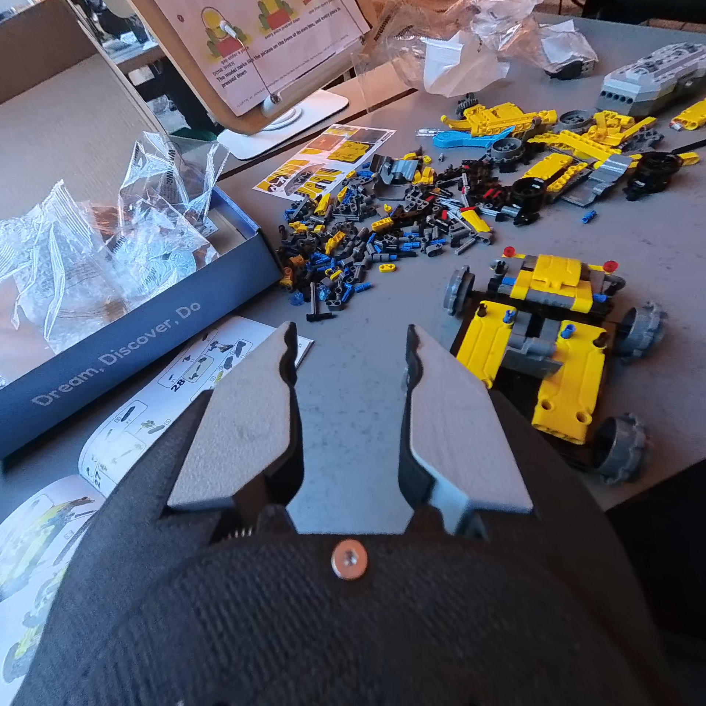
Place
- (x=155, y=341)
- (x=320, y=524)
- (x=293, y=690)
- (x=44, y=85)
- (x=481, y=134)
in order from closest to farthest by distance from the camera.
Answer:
1. (x=293, y=690)
2. (x=320, y=524)
3. (x=155, y=341)
4. (x=481, y=134)
5. (x=44, y=85)

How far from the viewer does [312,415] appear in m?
0.230

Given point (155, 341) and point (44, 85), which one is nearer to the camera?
point (155, 341)

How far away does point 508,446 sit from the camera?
7.4 cm

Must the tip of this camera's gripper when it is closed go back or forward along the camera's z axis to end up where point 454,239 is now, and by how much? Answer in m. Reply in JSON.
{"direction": "forward", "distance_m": 0.133}

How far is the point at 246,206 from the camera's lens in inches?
16.42

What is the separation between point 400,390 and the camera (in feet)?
0.736

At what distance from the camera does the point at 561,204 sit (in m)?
0.286

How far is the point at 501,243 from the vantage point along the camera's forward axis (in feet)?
0.914

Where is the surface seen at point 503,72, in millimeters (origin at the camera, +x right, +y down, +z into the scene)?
(212, -395, 417)

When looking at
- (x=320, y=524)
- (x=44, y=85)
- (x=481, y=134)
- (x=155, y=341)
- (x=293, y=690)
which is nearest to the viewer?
(x=293, y=690)

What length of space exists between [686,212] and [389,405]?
300mm

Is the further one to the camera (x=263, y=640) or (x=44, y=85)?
(x=44, y=85)

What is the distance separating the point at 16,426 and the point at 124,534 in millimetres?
302

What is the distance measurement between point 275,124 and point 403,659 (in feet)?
2.217

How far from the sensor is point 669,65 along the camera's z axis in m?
0.303

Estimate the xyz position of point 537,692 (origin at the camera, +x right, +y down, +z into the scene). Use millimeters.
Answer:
(23, 43, 38)

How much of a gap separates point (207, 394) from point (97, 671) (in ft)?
0.195

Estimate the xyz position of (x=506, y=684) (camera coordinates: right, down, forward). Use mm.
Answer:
(20, 43, 38)

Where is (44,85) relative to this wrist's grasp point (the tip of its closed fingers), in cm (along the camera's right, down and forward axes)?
(-41.7, -34.7, 24.8)

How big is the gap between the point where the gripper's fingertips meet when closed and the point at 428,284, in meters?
0.146

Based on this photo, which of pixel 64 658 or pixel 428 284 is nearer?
pixel 64 658

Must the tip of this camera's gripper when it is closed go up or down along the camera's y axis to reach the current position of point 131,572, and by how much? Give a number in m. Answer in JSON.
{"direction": "down", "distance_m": 0.053}

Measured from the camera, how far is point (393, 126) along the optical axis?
1.462 ft

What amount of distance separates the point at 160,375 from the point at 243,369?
0.755ft

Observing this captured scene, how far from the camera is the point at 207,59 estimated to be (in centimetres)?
36.2

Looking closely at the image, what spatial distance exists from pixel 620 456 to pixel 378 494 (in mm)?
129
